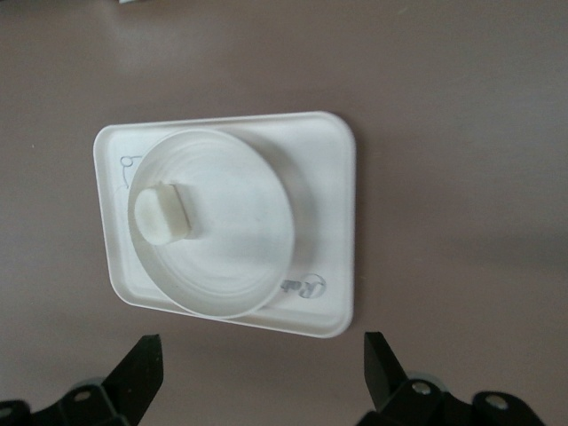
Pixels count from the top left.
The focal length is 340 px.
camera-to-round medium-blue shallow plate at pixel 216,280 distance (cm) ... Not in the image.
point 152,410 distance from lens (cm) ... 47.1
